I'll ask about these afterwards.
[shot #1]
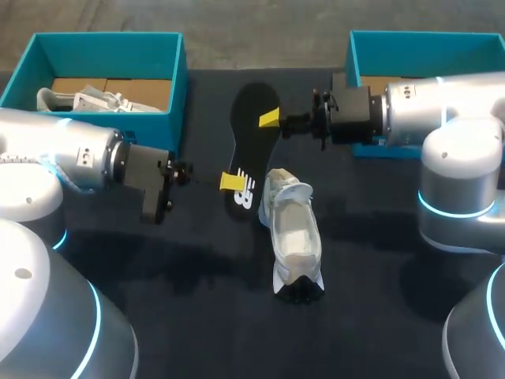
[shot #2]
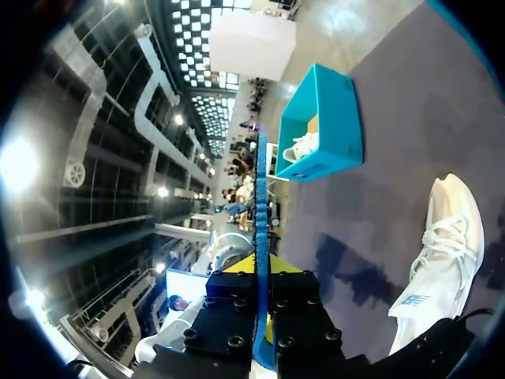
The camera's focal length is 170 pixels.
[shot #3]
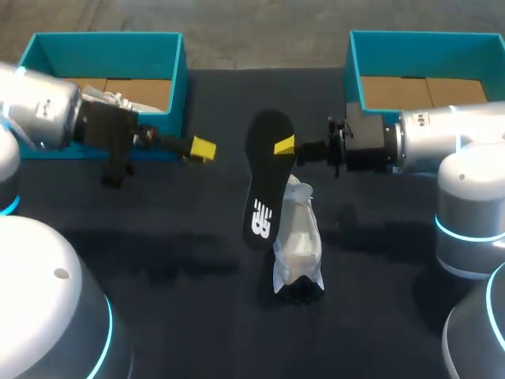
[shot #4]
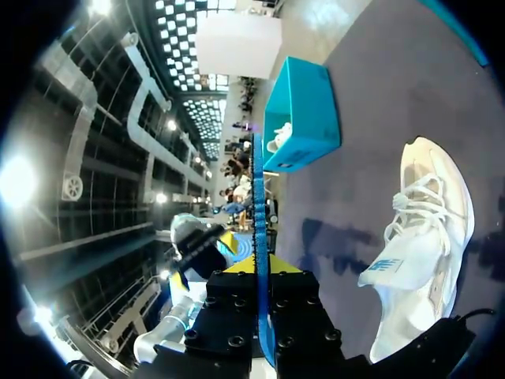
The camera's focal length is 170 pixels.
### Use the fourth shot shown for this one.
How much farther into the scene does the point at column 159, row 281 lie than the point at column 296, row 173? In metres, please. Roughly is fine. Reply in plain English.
Around 5.0 meters deeper.

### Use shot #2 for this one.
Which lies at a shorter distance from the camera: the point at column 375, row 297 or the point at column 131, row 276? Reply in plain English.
Looks like the point at column 375, row 297.

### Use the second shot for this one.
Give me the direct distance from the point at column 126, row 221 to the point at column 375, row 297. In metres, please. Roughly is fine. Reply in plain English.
My estimate is 6.4 meters.

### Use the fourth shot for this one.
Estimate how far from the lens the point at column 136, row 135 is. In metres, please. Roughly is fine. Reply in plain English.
4.4 meters, roughly.

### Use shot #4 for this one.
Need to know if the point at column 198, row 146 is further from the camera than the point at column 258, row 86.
yes

